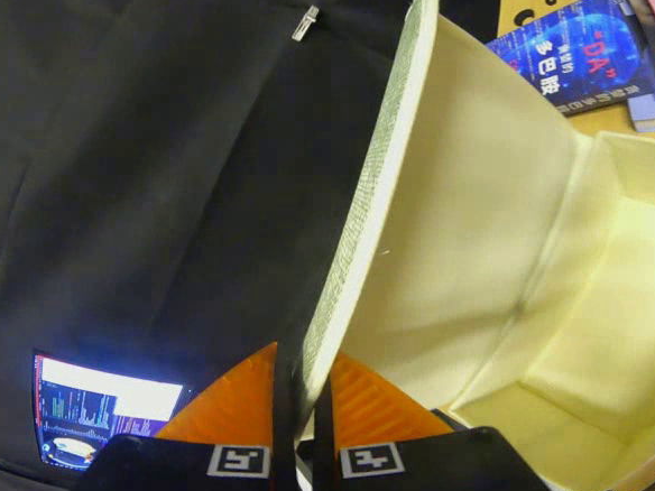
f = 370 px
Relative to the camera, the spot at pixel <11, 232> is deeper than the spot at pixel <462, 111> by 18.4 inches.
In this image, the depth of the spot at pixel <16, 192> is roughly 23.8 inches.
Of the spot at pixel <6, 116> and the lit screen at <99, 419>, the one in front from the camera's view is the spot at pixel <6, 116>.
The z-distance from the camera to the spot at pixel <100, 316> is 29.6 inches.
